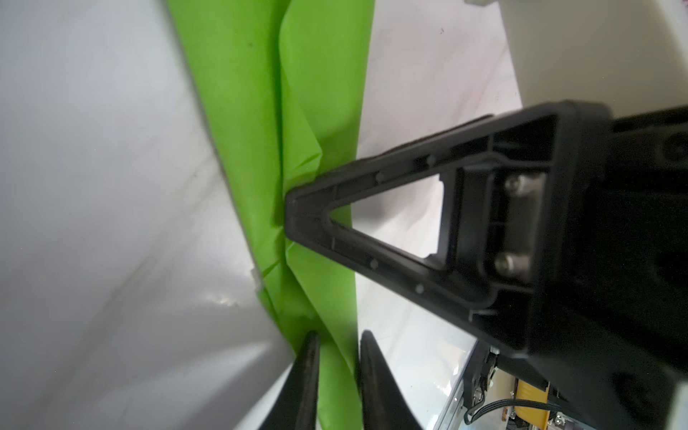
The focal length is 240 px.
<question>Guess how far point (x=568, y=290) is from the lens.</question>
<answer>Approximately 6.4 cm</answer>
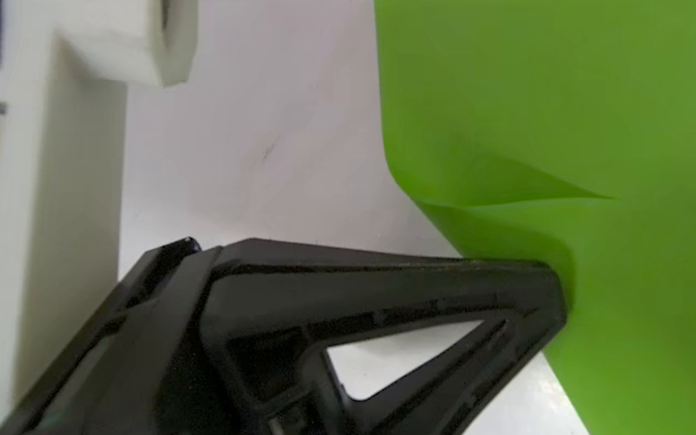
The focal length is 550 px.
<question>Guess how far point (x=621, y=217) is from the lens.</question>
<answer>Approximately 11.5 cm</answer>
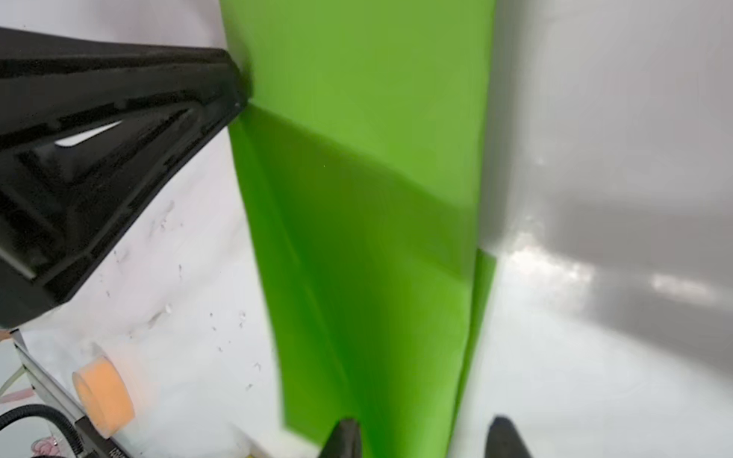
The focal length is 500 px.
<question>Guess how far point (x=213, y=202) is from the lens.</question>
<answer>Approximately 20.0 cm</answer>
